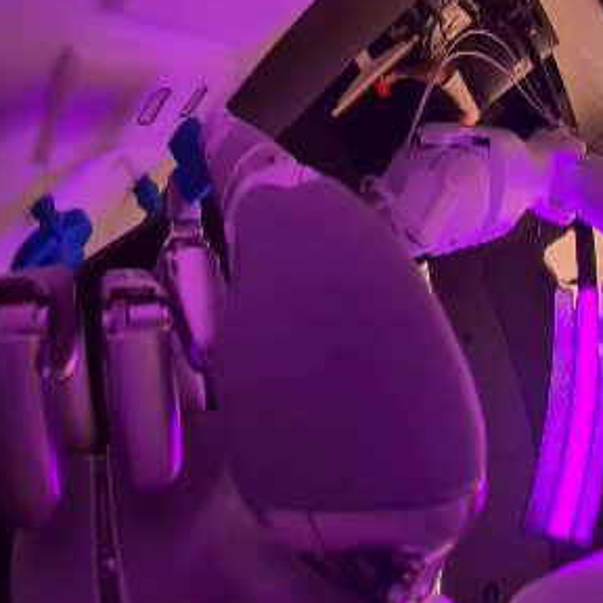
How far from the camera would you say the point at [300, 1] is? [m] 0.138 m
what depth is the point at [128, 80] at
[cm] 8.3 cm
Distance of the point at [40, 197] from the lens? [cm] 9.5 cm
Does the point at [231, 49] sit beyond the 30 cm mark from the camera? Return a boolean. false
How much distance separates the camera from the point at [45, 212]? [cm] 9.9 cm
